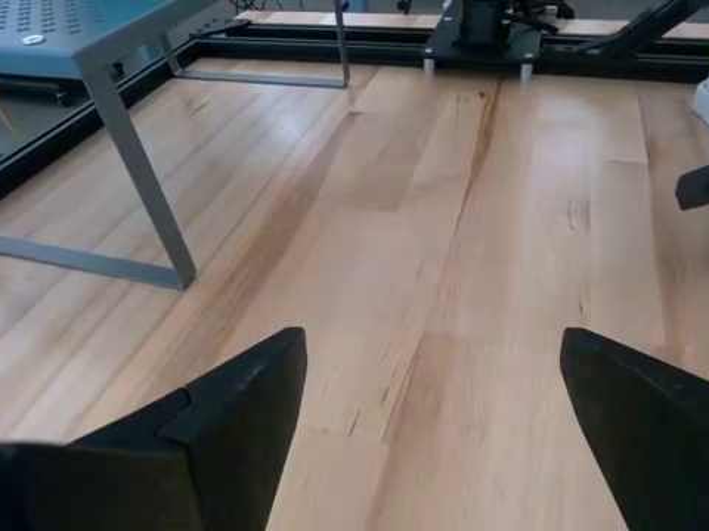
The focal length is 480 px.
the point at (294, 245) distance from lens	34.4 cm
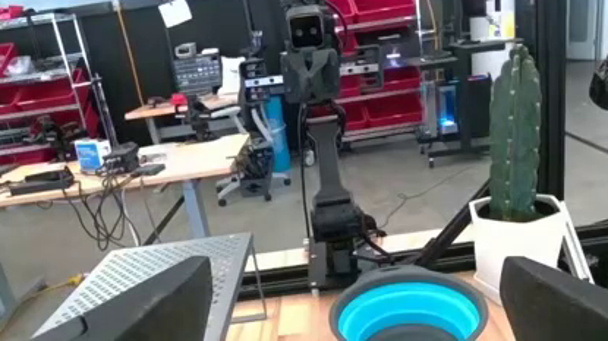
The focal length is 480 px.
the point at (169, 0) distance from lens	450.1 cm
